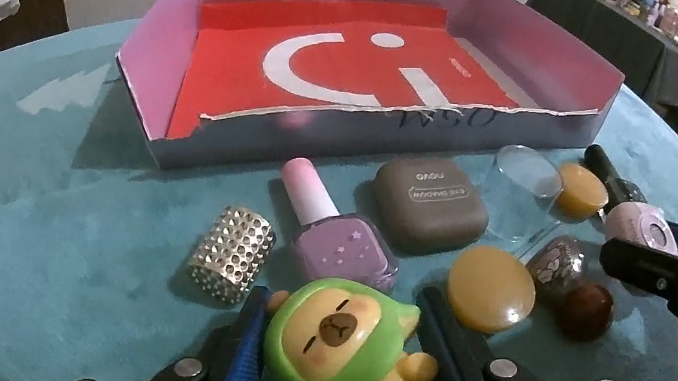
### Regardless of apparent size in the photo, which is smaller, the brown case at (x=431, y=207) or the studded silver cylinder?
The studded silver cylinder

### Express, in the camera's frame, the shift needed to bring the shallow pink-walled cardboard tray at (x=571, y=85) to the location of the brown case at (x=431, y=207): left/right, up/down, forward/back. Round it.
6 inches to the left / 4 inches down / 4 inches back

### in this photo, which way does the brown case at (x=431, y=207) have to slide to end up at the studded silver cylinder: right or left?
Left

